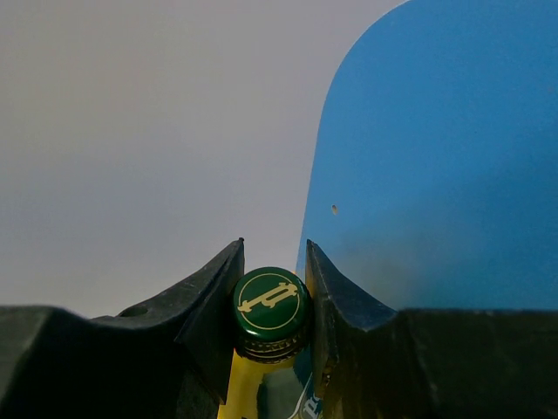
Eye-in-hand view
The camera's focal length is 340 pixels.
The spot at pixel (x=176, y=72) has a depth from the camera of 30.1 centimetres.
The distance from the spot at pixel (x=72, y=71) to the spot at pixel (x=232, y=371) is 27.4 centimetres.
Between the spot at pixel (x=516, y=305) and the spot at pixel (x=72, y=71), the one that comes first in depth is the spot at pixel (x=516, y=305).
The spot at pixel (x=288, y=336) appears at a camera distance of 10.3 centimetres.
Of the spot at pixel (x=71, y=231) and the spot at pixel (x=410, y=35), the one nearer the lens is the spot at pixel (x=410, y=35).
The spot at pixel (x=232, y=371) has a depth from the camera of 12.3 centimetres.
